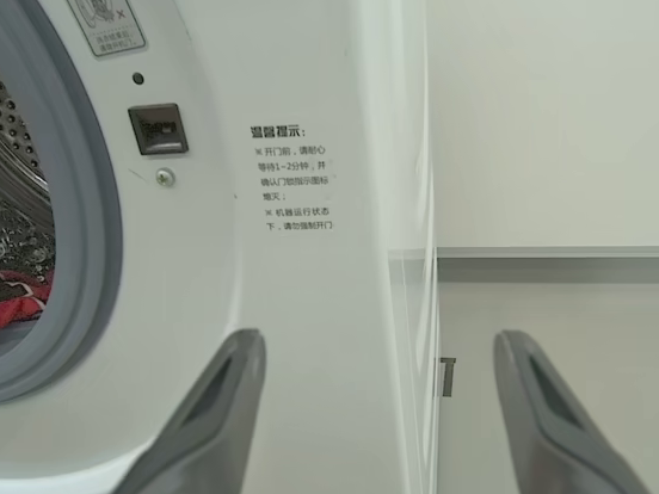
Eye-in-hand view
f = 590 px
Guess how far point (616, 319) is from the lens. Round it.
79 cm
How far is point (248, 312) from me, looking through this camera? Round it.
26 cm
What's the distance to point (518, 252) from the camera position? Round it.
86 cm
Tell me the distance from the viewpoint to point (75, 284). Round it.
28 cm
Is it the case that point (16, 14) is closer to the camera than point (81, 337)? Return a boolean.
true
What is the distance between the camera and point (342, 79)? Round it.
20 cm
